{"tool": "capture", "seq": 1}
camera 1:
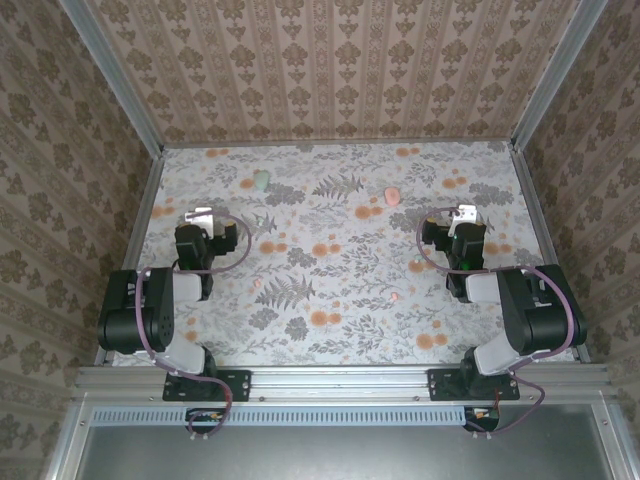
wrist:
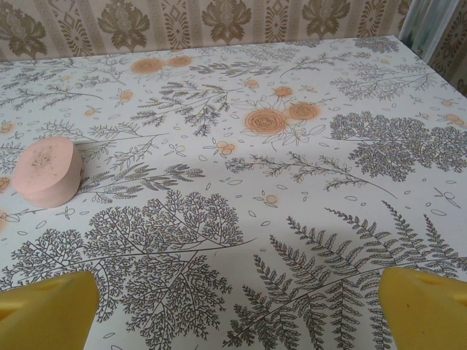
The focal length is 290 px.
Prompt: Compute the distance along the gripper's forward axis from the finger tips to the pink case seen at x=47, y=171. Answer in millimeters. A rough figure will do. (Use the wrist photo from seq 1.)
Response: 114

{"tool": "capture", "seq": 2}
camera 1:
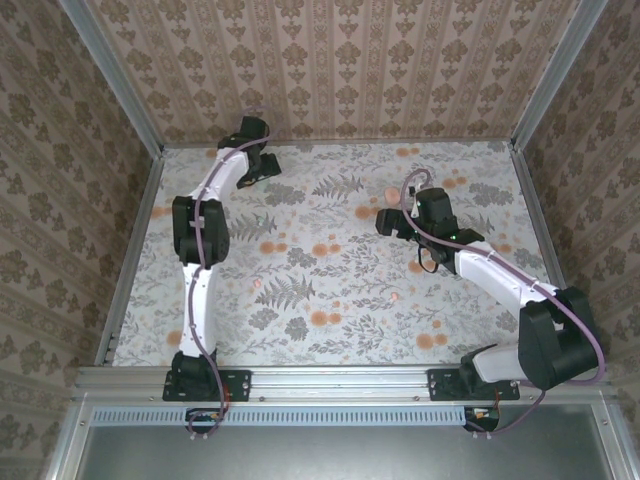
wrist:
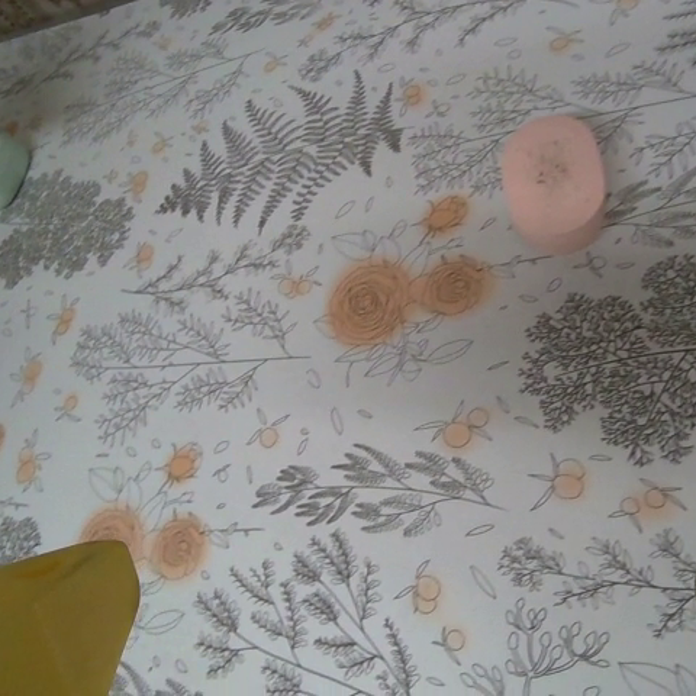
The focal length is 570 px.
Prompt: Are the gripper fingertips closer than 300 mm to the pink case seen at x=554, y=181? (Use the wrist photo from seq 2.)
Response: Yes.

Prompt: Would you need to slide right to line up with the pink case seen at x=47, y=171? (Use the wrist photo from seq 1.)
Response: No.

